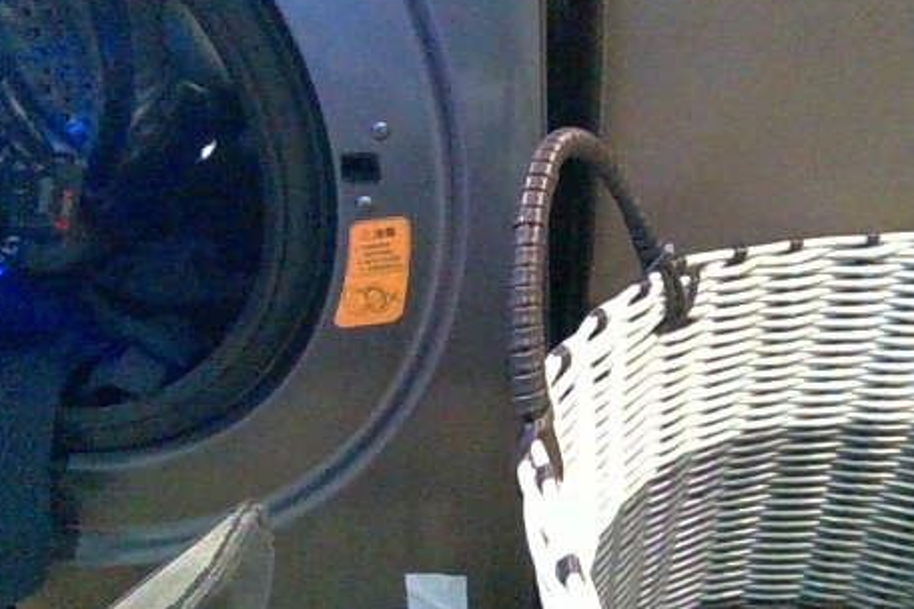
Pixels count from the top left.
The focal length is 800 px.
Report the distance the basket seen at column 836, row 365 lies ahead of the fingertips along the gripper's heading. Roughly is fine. 30 centimeters
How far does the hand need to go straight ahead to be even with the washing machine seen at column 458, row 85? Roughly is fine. 30 centimeters
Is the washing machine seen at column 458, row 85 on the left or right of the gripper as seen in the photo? left
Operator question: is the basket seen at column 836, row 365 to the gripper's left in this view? nope
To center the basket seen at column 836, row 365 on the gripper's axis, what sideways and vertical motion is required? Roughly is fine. 17 centimeters right, 17 centimeters down
